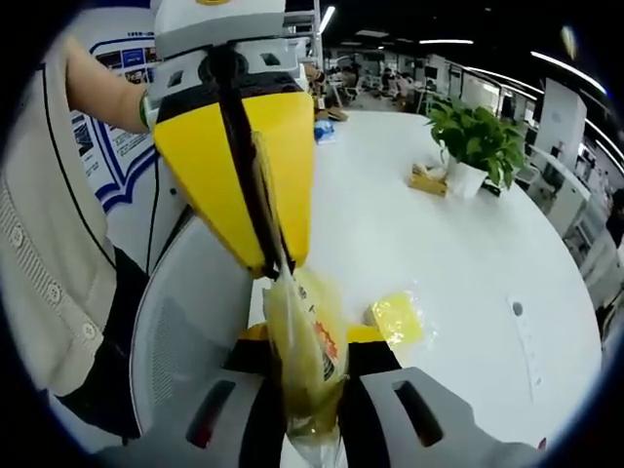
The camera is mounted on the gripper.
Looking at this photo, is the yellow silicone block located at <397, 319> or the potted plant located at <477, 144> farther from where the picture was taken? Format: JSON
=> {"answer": "potted plant"}
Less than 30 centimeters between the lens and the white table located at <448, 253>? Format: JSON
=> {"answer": false}
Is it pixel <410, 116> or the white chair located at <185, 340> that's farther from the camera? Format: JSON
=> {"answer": "pixel <410, 116>"}
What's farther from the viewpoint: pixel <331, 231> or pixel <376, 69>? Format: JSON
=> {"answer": "pixel <376, 69>"}
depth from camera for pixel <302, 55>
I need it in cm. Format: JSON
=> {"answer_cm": 158.8}
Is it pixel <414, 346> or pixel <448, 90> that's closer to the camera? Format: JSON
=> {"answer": "pixel <414, 346>"}
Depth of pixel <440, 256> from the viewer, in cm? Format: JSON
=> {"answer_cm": 41.8}
